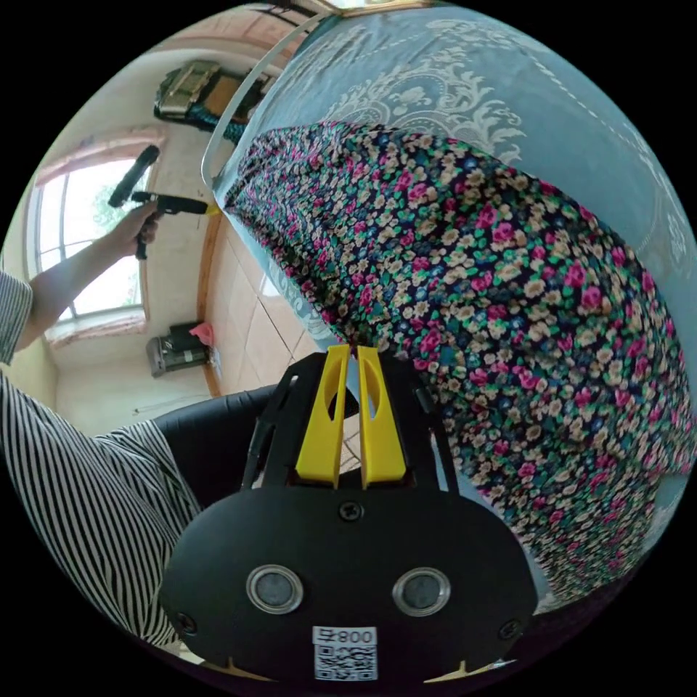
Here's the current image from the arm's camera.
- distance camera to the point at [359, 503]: 5 cm
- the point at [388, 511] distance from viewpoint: 4 cm
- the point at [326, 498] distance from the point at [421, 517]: 3 cm
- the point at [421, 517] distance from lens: 4 cm
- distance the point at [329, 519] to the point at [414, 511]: 2 cm
